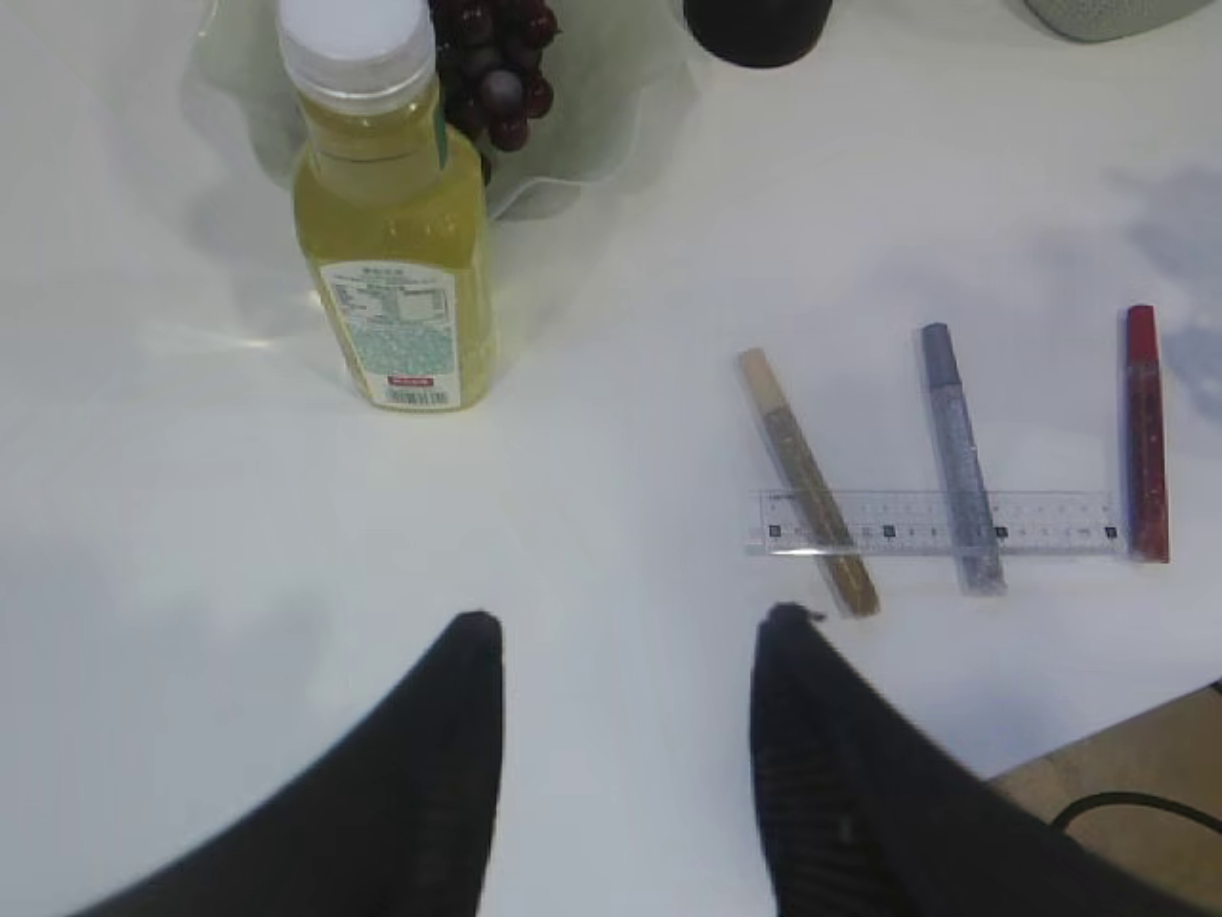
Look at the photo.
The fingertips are 26.9 cm off the tabletop.
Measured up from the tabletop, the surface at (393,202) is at 14.5 cm.
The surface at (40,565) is 0.0 cm above the tabletop.
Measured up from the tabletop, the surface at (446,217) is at 13.6 cm.
